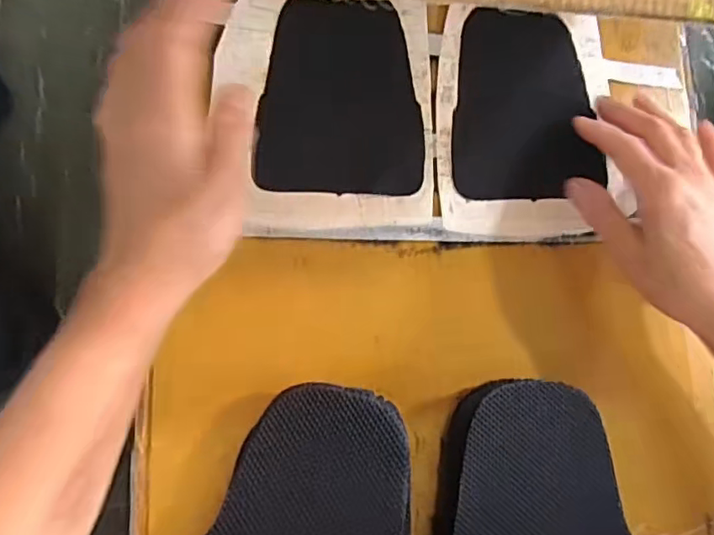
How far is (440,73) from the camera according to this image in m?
0.378

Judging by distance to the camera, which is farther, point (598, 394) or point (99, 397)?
point (598, 394)

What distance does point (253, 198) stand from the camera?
354 mm

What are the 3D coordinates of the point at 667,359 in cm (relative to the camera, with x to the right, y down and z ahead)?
(20.2, 6.0, 34.8)

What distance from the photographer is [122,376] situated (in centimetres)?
27.5

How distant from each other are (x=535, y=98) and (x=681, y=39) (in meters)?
0.130

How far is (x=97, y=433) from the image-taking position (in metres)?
0.275

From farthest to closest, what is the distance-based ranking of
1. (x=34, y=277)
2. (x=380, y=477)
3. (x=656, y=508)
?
(x=34, y=277), (x=656, y=508), (x=380, y=477)

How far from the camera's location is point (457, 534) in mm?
297

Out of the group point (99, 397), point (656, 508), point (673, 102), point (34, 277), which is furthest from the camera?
point (34, 277)

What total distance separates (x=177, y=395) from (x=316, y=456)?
0.089 metres

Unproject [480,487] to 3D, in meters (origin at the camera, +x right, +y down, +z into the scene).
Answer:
(0.067, 0.117, 0.302)

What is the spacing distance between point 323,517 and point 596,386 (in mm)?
185

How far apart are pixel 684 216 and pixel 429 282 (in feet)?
0.501

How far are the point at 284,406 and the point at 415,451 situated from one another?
3.29 inches

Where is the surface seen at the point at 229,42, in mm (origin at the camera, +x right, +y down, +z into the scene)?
(-77, -141, 376)

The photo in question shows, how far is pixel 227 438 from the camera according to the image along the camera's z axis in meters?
0.346

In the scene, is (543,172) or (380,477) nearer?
(380,477)

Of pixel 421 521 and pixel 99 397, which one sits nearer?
pixel 99 397

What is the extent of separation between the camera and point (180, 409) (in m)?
0.343

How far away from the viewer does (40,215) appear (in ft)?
1.376

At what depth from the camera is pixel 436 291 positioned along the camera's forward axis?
35.7 cm

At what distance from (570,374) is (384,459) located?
0.135 metres
